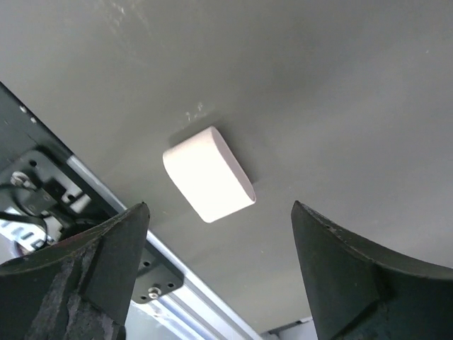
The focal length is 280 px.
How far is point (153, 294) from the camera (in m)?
0.313
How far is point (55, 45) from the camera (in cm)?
19.1
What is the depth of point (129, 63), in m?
0.196
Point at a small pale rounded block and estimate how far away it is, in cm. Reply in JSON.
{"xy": [209, 173], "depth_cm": 20.5}
